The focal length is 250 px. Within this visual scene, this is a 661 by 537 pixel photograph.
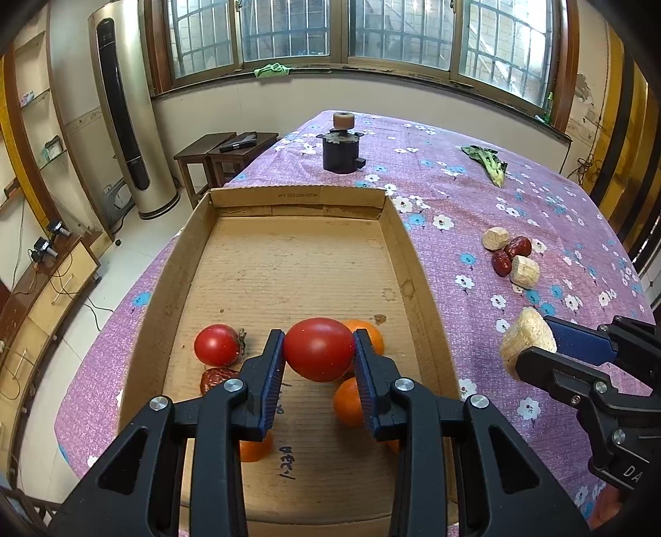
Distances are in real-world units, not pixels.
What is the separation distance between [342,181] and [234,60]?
1519 millimetres

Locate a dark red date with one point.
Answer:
(215, 378)

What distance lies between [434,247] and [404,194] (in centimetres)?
10.8

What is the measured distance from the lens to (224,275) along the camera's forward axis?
0.224 metres

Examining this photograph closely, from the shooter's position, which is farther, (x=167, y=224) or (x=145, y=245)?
(x=167, y=224)

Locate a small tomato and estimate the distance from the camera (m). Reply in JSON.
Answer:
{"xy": [218, 345], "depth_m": 0.151}

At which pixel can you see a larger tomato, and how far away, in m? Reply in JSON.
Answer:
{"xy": [319, 349], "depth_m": 0.102}

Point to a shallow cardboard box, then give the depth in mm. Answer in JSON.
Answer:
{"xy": [298, 264], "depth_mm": 237}

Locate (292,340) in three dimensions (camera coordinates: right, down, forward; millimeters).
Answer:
(-11, 30, 107)

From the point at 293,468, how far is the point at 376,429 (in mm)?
99

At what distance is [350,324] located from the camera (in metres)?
0.165

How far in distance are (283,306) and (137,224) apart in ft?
6.510

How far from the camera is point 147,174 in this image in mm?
1407

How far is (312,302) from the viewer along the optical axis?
0.209m

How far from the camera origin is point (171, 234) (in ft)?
4.844

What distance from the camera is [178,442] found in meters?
0.058

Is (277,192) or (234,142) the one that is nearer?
(277,192)

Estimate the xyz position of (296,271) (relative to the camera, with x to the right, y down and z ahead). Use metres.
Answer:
(-0.020, 0.000, 0.231)

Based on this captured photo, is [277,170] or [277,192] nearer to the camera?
[277,192]

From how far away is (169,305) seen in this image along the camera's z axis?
0.180m

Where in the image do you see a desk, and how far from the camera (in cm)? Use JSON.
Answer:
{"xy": [475, 198], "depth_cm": 33.6}

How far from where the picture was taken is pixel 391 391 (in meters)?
0.076
